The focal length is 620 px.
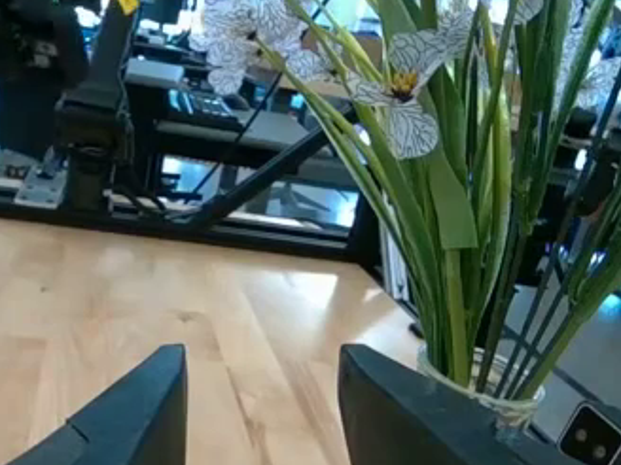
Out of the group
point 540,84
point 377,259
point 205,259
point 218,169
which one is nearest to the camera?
point 540,84

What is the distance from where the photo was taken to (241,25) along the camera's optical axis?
0.229 m

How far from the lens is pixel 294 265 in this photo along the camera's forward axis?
772 mm

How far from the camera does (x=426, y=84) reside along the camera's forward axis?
0.675 ft

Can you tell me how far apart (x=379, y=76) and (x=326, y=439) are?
290 millimetres

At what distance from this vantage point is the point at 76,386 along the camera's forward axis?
1.319 feet

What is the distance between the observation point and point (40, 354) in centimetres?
42.7

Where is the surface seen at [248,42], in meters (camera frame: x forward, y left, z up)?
(0.235, 0.024, 0.071)

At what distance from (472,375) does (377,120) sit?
0.098 metres

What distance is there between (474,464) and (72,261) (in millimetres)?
602

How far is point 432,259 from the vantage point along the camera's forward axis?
224 millimetres

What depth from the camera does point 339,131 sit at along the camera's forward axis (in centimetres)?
24.2

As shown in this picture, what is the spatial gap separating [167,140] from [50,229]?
23.33 inches

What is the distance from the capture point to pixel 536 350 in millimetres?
217

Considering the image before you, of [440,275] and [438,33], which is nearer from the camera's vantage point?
[438,33]

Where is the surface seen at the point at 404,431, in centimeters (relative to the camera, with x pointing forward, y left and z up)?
(8.3, -1.2, -2.7)

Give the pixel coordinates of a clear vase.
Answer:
(485, 390)

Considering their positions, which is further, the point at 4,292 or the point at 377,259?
the point at 377,259
